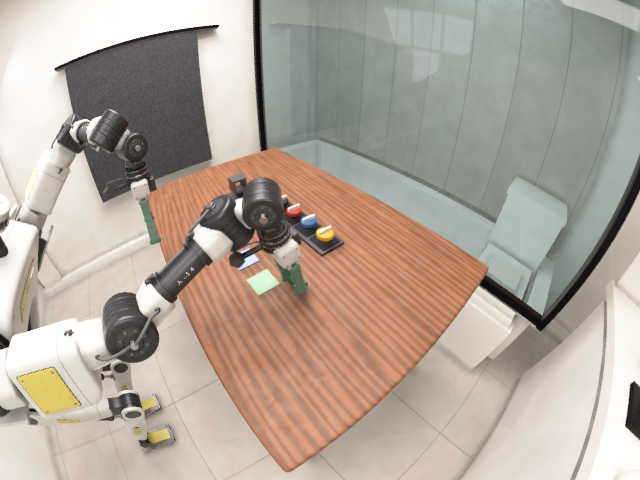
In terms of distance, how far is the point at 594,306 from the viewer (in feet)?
3.17

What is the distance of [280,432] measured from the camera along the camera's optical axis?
37.1cm

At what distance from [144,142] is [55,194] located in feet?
1.35

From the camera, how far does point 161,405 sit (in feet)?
3.28

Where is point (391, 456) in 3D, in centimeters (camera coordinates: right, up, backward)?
(34.2, -103.4, -87.5)

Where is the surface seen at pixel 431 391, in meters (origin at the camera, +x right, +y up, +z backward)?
(0.608, -0.826, -1.130)

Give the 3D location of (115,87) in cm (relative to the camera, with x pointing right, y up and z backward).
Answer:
(-145.5, 108.5, -116.5)

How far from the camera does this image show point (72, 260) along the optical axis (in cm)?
155.2

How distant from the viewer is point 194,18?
1294mm

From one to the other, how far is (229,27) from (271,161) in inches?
58.00

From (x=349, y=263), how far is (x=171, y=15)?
2.20m

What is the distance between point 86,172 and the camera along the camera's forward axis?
1.38 metres

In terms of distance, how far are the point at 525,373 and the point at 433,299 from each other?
1.22m

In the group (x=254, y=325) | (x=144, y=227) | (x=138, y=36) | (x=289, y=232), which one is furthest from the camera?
(x=144, y=227)

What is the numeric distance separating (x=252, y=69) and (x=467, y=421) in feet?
9.90

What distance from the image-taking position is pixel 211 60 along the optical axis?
161.4 cm

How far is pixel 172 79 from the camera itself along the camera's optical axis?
143.1cm

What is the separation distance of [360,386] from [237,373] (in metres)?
0.25

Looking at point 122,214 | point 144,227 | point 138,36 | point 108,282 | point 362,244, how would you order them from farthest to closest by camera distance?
point 144,227 > point 122,214 > point 108,282 > point 138,36 > point 362,244

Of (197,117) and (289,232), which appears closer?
(289,232)

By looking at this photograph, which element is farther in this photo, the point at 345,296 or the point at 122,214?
the point at 122,214

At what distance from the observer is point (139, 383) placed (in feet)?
3.51

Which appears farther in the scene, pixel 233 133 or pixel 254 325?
pixel 233 133
